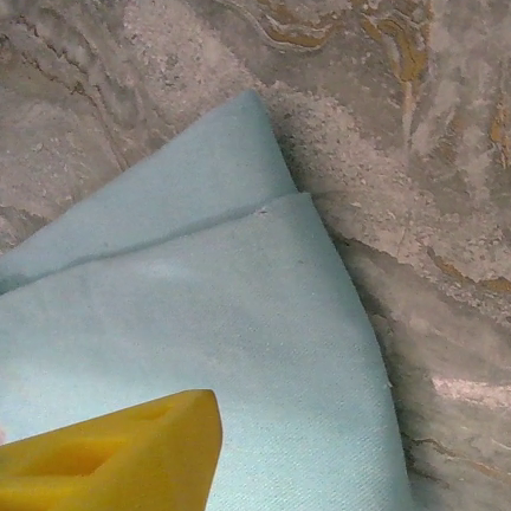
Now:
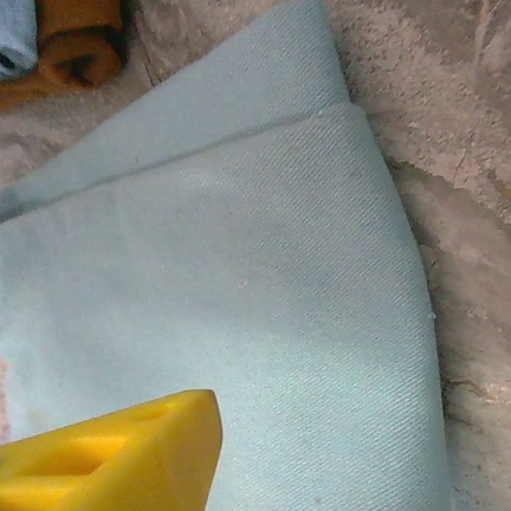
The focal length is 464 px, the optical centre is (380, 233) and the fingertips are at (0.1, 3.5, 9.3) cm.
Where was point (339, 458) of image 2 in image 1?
out of view
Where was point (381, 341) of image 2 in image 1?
[344, 410]
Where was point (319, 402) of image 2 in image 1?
[292, 470]
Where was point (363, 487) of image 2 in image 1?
out of view
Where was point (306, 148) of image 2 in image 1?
[255, 240]
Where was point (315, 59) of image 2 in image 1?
[257, 154]
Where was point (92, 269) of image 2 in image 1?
[75, 345]
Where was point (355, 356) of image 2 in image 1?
[321, 425]
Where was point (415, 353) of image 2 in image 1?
[376, 421]
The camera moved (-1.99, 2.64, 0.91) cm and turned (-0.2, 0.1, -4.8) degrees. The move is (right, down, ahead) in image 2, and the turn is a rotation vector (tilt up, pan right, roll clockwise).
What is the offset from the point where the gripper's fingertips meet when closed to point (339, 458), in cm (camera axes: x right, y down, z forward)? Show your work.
Match in image 1: out of view, so can't triangulate
Depth: about 17.4 cm
Right of the camera = (x - centre x) * depth / focal length = (339 - 380) * 17.4 / 464 = -1.5 cm
Down from the camera = (y - centre y) * depth / focal length = (458 - 233) * 17.4 / 464 = 8.4 cm
From the fingertips = (right, down, depth) - fingertips = (-1.5, 8.4, 17.4) - (0.1, 3.5, 9.3) = (-1.6, 4.9, 8.1) cm
Between the fingers? no
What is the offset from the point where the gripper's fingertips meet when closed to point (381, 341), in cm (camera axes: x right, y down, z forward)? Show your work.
Match in image 1: (344, 410)
Lens distortion: small
With the camera's turn undone = (344, 410) rotated by (0.2, -0.1, 4.8) degrees = (329, 405)
Parallax in y = 405 - 341 = 64 px
Pixels from centre = 405 - 233 = 172 px
Depth = (focal length * move down - pixels from centre * move ahead) / parallax = (464 * 2.64 - 172 * 0.91) / 64 = (1224.96 - 156.52) / 64 = 1068.44 / 64 = 16.7 cm
Right of the camera = (x - centre x) * depth / focal length = (381 - 380) * 16.7 / 464 = 0.0 cm
Down from the camera = (y - centre y) * depth / focal length = (341 - 233) * 16.7 / 464 = 3.9 cm
From the fingertips = (right, down, depth) - fingertips = (0.0, 3.9, 16.7) - (0.1, 3.5, 9.3) = (-0.1, 0.4, 7.4) cm
Between the fingers? no
